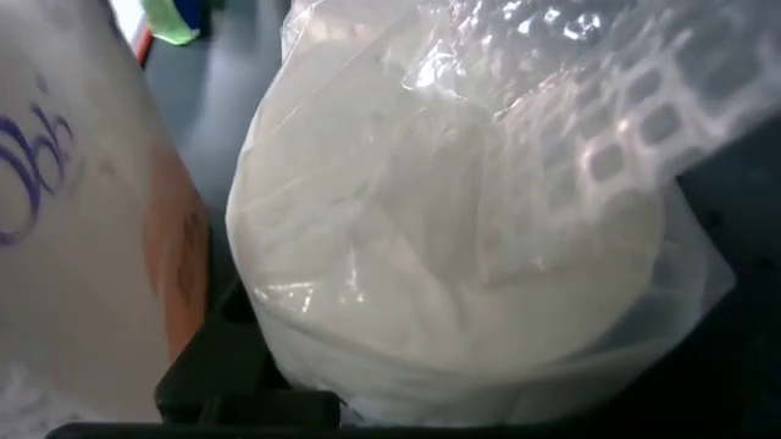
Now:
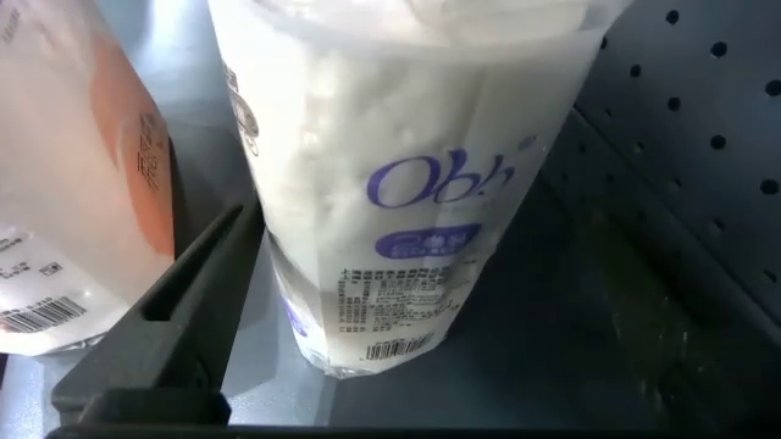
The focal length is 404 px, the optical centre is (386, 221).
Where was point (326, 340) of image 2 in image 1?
out of view
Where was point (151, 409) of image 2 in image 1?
on the gripper
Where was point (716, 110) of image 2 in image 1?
out of view
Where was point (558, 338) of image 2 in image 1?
out of view
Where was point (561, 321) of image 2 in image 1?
out of view
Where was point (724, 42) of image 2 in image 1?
out of view
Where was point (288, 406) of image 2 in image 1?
out of view
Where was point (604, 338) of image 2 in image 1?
out of view
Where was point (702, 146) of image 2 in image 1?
out of view
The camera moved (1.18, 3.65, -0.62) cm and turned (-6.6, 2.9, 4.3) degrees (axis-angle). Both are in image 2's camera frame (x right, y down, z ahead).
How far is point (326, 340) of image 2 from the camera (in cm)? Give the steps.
Match in image 1: out of view, so can't triangulate
Estimated depth ≈ 13.4 cm
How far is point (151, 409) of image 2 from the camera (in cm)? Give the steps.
Match in image 1: it moves with the camera, so can't triangulate
Estimated depth ≈ 6.6 cm
